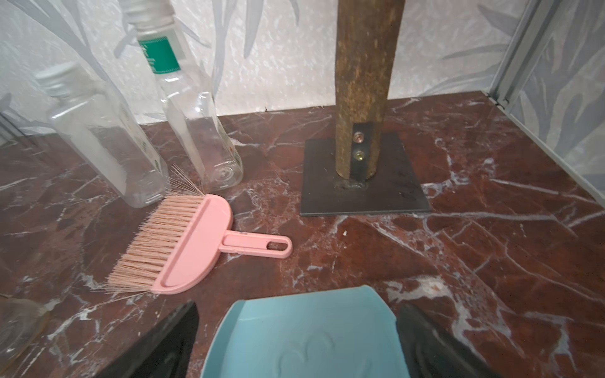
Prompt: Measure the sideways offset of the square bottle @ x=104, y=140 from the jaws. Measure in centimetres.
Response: 22 centimetres to the left, roughly.

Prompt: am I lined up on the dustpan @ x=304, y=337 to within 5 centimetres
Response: no

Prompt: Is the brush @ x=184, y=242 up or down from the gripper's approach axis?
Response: In gripper coordinates, the vertical direction toward the brush @ x=184, y=242 is down.

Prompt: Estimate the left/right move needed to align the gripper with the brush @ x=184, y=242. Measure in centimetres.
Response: 13 centimetres to the left or so.

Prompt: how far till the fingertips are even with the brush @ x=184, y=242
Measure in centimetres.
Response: Approx. 13 centimetres.

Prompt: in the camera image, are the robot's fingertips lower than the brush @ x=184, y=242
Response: Yes.

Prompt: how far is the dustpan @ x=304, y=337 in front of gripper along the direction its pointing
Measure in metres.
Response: Roughly 0.04 metres.

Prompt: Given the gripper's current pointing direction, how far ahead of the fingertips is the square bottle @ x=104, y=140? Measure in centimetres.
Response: Roughly 18 centimetres.

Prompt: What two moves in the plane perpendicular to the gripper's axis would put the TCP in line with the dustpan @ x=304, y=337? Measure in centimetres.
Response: Move 1 centimetre to the right and 9 centimetres down.

